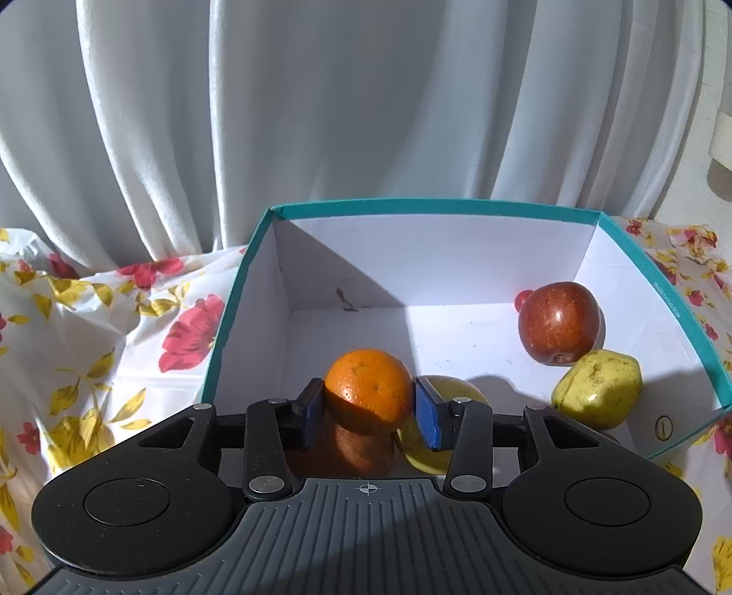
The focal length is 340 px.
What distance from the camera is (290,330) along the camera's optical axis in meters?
0.29

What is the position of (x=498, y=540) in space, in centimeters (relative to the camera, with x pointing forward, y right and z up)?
(4.4, 2.2, -4.0)

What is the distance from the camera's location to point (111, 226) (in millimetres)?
332

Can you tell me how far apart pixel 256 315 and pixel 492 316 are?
20.9 centimetres

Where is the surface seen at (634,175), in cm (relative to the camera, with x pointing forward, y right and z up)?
(44.1, 48.0, 22.6)

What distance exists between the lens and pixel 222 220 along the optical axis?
0.34 m

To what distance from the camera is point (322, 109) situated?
300mm

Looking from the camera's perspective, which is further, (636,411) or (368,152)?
(368,152)

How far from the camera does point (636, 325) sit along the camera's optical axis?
21.1cm

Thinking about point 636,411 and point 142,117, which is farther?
point 142,117

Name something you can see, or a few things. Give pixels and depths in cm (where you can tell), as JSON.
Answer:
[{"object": "yellow pear", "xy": [597, 388], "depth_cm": 18.8}, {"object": "yellow fruit", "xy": [420, 455]}, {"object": "teal box", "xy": [438, 207], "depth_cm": 24.7}, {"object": "orange", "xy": [368, 389], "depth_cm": 12.5}]

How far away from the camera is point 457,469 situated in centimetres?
6.6

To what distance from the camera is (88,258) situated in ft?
1.05

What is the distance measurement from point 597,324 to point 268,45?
1.184ft

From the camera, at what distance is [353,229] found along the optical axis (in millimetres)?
257

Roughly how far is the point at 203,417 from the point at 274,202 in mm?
308

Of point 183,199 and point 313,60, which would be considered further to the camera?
point 183,199

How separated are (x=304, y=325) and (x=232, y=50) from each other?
0.25 m
